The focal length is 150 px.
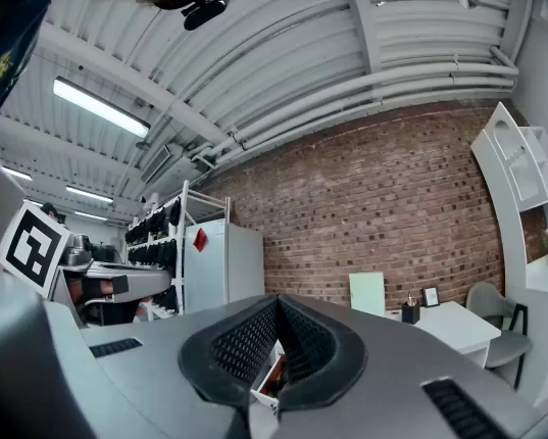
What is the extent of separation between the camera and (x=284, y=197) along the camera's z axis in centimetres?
159.6

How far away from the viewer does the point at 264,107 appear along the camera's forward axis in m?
1.596

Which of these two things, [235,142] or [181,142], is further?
[181,142]

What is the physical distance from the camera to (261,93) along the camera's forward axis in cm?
143.1

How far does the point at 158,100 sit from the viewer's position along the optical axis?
1.145m

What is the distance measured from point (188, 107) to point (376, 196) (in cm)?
213.3

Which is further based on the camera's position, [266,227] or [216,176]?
[216,176]

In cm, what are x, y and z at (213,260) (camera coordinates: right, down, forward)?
(-43.8, 29.9, 107.9)

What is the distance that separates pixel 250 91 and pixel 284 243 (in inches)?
65.34

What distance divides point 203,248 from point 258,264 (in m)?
0.525

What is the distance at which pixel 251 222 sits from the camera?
1761 millimetres

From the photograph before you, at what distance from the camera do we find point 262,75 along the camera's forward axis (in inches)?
48.18

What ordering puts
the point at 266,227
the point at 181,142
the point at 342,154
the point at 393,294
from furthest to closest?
the point at 181,142 > the point at 266,227 > the point at 342,154 > the point at 393,294

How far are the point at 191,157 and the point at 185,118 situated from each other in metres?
0.618

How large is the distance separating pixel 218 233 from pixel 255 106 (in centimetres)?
150.0

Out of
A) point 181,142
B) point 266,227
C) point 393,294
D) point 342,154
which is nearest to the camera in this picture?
point 393,294

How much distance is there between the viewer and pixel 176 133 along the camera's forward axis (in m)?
1.819

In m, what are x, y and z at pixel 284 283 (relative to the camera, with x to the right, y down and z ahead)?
(0.093, 0.608, 1.417)

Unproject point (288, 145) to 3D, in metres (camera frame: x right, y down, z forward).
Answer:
(0.160, -0.865, 1.704)

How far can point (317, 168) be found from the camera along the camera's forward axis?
4.780 feet

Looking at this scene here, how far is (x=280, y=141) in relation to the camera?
173.2cm

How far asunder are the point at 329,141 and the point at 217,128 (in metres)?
1.384

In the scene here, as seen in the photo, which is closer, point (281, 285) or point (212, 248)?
point (212, 248)
